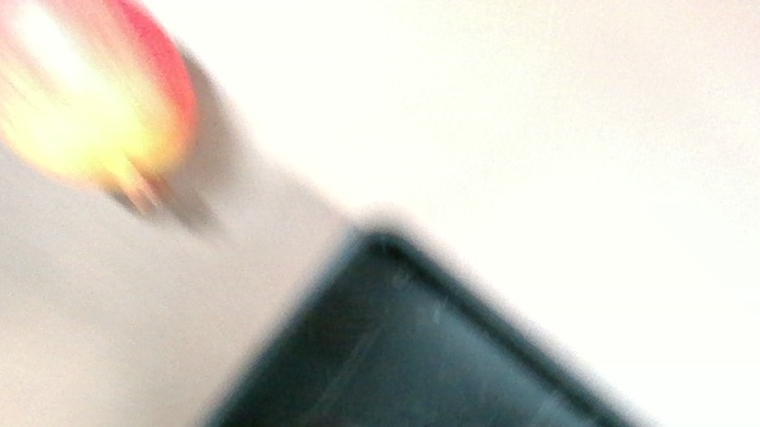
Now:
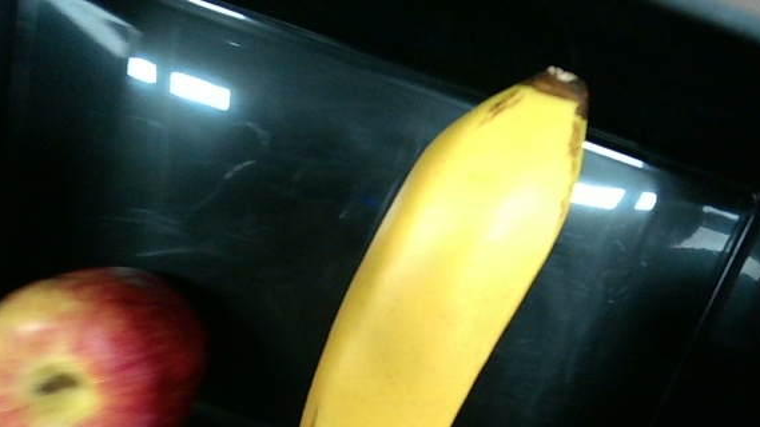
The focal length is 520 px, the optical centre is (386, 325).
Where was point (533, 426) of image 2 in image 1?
out of view
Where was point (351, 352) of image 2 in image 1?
out of view
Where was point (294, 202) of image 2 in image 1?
out of view
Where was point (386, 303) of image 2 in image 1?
out of view
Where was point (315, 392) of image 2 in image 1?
out of view
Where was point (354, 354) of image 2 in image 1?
out of view
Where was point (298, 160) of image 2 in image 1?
out of view
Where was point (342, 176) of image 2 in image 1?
out of view
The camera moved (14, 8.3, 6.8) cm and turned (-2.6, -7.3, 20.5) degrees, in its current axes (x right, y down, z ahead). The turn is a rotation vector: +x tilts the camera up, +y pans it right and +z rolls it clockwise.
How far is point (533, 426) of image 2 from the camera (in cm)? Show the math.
Same point in image 1: out of view, so can't triangulate
Estimated depth ≈ 24.0 cm
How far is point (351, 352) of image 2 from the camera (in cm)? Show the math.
Same point in image 1: out of view, so can't triangulate
Estimated depth ≈ 11.6 cm
